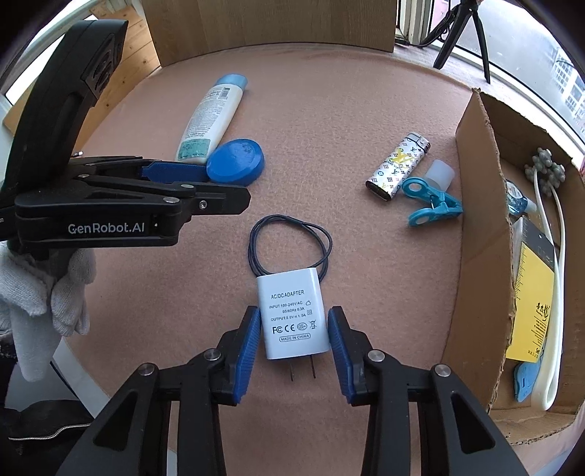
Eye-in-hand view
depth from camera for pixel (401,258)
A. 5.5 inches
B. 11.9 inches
A
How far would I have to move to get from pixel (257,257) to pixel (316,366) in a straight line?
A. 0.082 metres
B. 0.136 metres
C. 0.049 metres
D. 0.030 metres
A
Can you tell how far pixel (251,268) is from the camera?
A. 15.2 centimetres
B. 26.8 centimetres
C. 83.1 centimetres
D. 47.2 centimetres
A
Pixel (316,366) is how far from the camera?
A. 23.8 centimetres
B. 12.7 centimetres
B
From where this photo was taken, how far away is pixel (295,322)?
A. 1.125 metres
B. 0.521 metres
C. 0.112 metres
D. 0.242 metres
C
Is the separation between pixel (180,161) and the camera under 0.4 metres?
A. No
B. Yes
B
